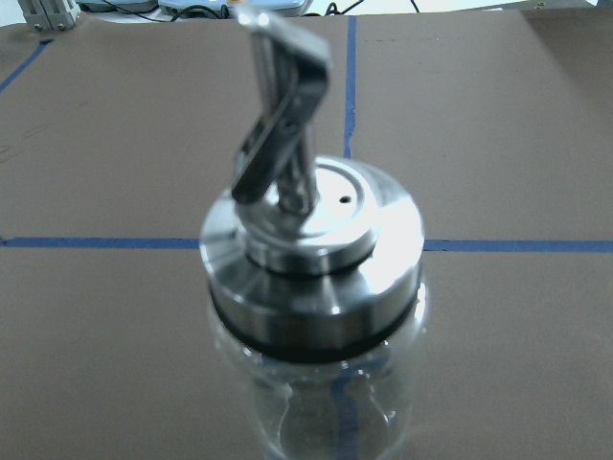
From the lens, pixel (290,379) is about 10.7 centimeters away.
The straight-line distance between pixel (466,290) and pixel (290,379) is 20.4 centimeters.
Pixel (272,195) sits 9.8 centimeters from the camera.
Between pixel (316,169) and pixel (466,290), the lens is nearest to pixel (316,169).
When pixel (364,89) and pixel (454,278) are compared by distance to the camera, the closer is pixel (454,278).
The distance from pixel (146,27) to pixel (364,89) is 33.8 centimeters.
